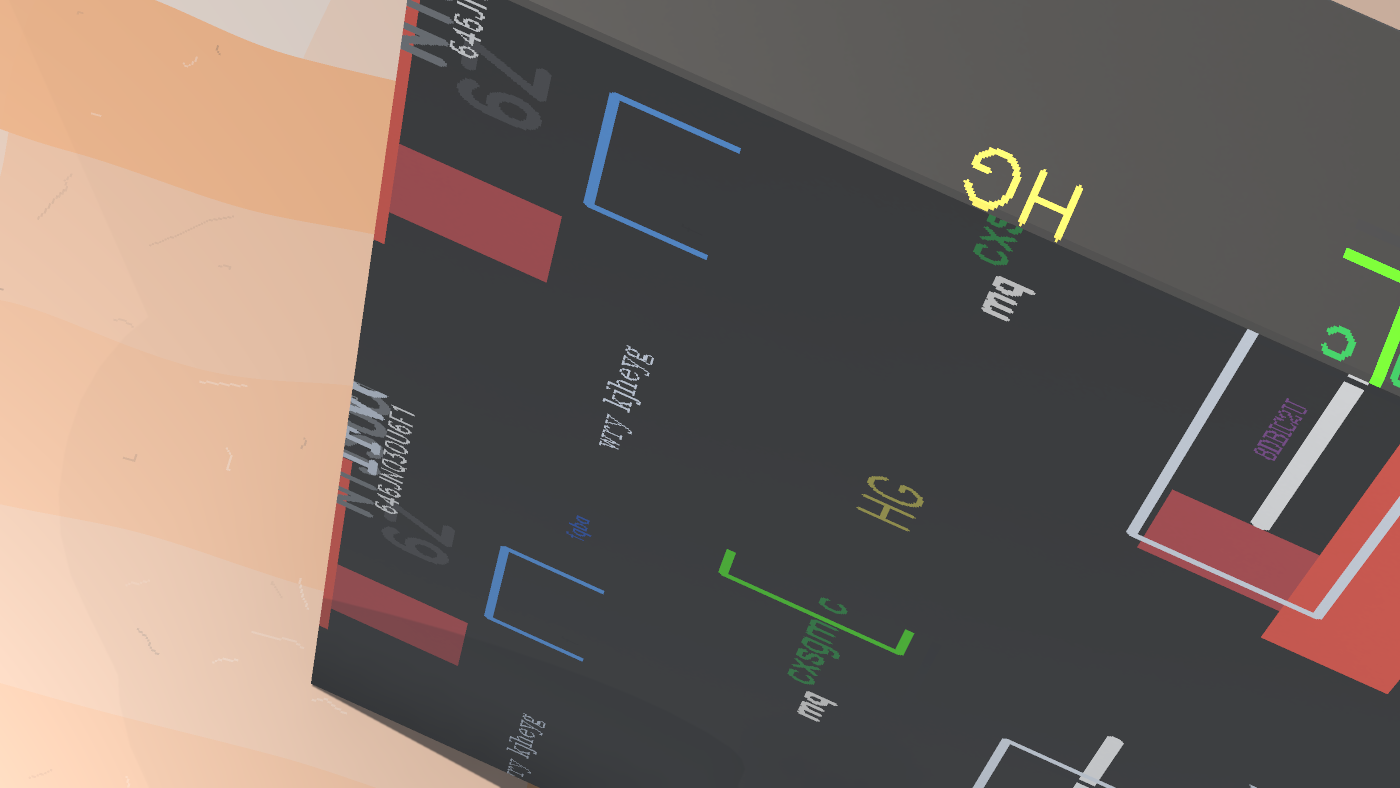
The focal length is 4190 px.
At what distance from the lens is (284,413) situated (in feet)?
2.755

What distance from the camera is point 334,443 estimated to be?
0.838m

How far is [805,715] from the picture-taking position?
0.728 meters

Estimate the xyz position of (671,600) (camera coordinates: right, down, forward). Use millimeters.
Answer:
(-5, 35, 709)

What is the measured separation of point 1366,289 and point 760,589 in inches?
6.34

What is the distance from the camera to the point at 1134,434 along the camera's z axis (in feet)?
1.940

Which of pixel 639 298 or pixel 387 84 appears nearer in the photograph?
pixel 639 298

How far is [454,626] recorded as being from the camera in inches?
29.91

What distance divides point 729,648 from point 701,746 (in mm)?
49

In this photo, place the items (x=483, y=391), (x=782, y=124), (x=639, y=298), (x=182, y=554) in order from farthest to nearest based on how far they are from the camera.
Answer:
(x=182, y=554) → (x=483, y=391) → (x=639, y=298) → (x=782, y=124)

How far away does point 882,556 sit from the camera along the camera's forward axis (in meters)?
0.660

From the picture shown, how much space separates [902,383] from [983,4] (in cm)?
6.5

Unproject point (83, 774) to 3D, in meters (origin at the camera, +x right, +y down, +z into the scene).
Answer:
(-0.118, 0.073, 0.804)

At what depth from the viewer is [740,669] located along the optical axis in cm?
72.3

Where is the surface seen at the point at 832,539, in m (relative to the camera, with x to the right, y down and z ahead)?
(0.021, 0.023, 0.662)

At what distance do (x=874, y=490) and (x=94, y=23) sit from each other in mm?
289

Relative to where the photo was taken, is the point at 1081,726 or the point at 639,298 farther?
the point at 1081,726

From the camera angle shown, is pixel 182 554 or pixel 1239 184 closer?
pixel 1239 184

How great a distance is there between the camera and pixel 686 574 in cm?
69.7

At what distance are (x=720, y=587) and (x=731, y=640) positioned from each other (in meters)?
0.020

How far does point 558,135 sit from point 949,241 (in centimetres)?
5.9

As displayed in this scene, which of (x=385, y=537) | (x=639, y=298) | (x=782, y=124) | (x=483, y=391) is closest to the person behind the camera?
(x=782, y=124)

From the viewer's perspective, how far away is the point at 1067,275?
561mm
